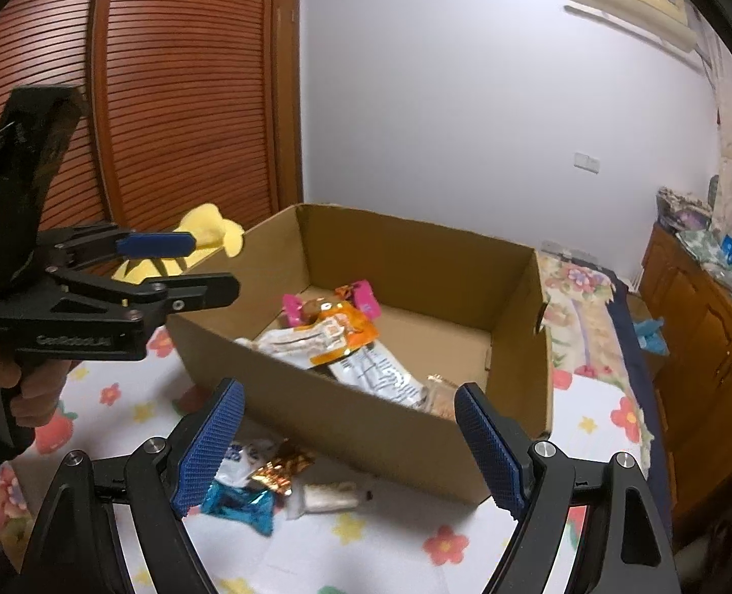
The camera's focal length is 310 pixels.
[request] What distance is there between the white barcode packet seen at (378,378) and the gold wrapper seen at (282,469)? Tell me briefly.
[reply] Straight line: 0.114 m.
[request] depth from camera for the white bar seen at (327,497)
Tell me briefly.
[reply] Close to 0.188 m.
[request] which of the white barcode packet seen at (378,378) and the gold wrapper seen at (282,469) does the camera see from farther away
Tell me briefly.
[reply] The white barcode packet, I'd say.
